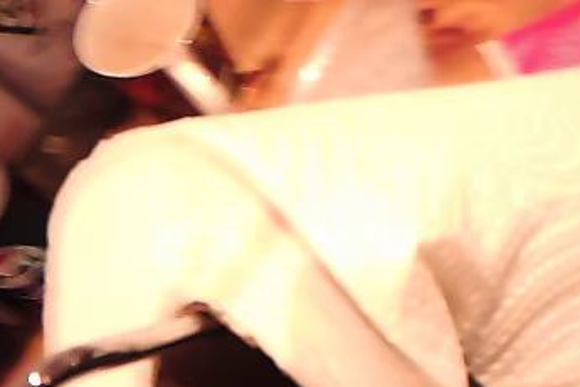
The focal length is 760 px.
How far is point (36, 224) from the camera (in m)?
0.442
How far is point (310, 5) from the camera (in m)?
0.546
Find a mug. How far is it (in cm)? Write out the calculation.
Location: (145, 26)
Edge pixels: (87, 3), (228, 57)
Span in the image = √((228 − 87)² + (57 − 3)²) = 151 px
True span ≈ 9.4 cm
Distance = focal length × true span / span in the image = 760 × 9.4 / 151 = 47.3 cm
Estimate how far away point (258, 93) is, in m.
0.528
